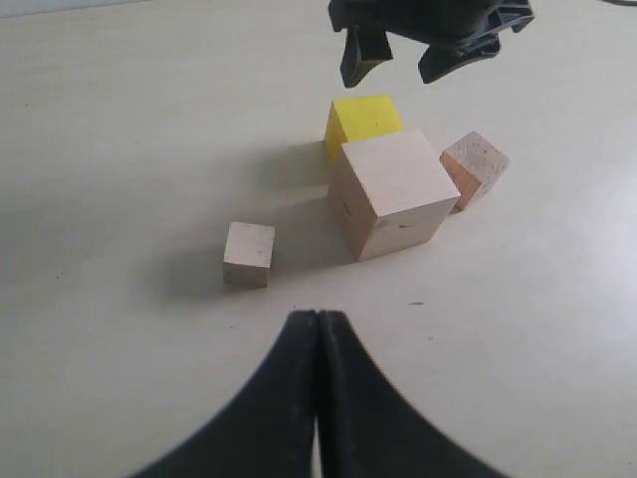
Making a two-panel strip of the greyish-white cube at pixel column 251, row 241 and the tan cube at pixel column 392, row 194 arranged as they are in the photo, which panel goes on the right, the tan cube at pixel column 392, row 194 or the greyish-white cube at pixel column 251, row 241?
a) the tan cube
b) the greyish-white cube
a) the tan cube
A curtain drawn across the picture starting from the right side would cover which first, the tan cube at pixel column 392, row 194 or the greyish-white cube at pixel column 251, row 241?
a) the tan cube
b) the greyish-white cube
a) the tan cube
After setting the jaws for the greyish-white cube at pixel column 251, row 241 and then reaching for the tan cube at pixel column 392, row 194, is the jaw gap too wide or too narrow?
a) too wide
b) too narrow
b) too narrow
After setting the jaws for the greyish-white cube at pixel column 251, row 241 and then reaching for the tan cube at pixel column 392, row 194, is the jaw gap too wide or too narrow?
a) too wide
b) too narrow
b) too narrow
